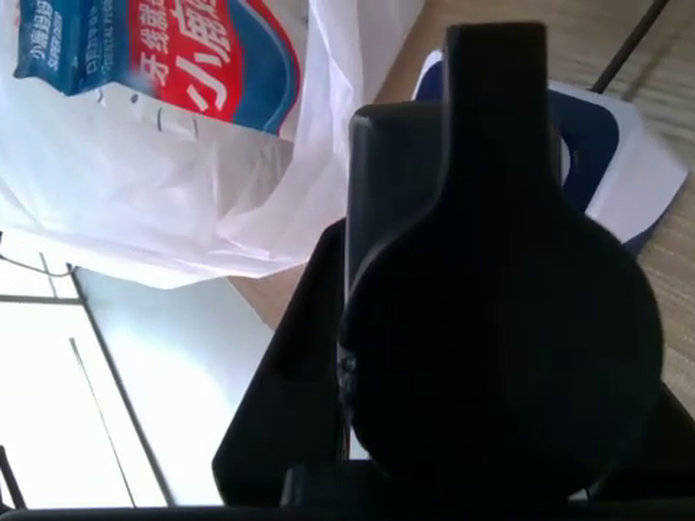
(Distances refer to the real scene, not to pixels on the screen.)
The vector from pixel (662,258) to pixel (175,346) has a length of 2044 mm.
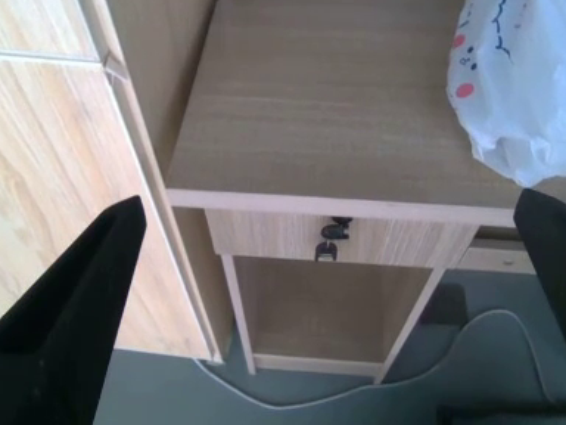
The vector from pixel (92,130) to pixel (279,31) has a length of 271 mm.
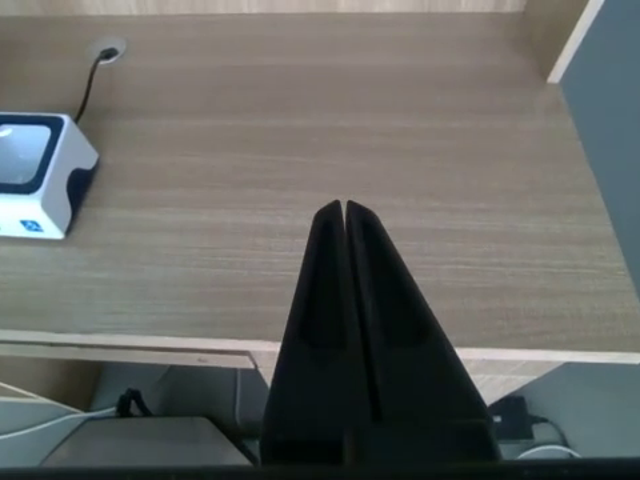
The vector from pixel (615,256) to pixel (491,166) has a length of 146 mm.
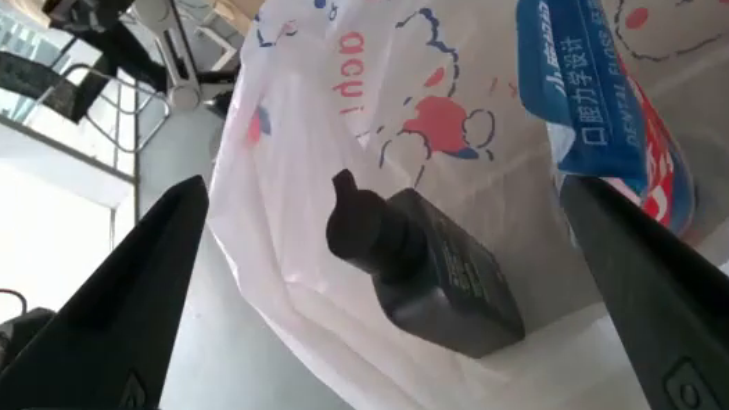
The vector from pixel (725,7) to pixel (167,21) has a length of 1423 mm.
